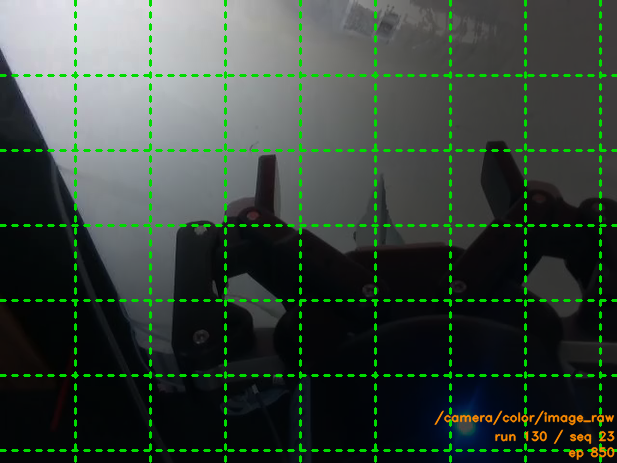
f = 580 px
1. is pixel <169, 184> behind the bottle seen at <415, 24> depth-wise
yes
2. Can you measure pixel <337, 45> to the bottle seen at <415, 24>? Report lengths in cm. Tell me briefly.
The distance is about 7.5 cm.
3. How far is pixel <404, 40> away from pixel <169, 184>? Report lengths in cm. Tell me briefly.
Approximately 31.9 cm.
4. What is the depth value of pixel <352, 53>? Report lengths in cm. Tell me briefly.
It's roughly 57.8 cm from the lens.
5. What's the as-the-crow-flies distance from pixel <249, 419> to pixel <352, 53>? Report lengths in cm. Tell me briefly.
74.5 cm
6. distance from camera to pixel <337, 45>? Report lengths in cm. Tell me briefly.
Somewhere near 57.2 cm.
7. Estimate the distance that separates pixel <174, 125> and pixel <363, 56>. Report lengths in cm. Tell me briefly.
Roughly 21.6 cm in a straight line.
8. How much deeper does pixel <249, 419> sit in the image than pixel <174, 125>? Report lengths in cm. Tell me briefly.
My estimate is 45.4 cm.
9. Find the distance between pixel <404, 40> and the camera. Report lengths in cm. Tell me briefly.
It's about 56.9 cm away.
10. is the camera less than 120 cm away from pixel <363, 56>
yes
